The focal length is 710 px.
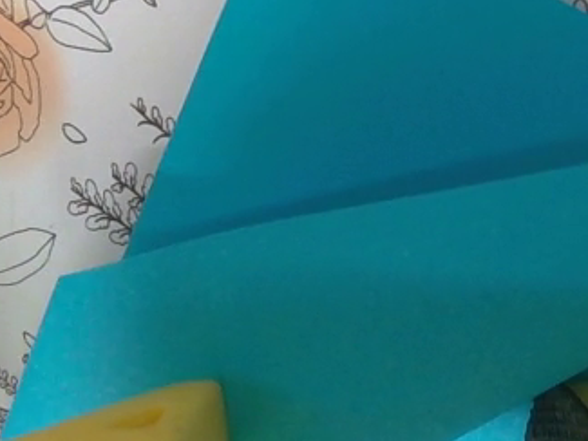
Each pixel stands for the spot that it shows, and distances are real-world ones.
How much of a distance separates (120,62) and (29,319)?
0.167 feet

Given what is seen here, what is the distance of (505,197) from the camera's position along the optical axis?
0.072 metres

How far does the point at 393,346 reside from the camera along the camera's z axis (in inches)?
3.19

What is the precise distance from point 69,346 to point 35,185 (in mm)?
33

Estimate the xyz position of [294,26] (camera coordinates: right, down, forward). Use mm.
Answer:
(0, -24, 86)

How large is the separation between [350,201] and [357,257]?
11 mm

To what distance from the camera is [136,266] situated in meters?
0.093

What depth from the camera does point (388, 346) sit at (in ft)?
0.266

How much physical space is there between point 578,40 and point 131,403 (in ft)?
0.215

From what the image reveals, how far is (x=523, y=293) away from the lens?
0.073 meters

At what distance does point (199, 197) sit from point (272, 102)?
0.057 feet

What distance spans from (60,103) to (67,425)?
52 millimetres

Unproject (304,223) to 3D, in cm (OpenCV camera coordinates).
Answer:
(0.1, 0.0, 8.2)

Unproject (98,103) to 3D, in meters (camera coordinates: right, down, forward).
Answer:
(-0.029, -0.018, 0.110)

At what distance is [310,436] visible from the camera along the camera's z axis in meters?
0.089

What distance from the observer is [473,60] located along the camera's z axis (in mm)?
78

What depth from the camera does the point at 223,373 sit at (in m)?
0.091

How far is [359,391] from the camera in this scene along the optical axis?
0.084 metres
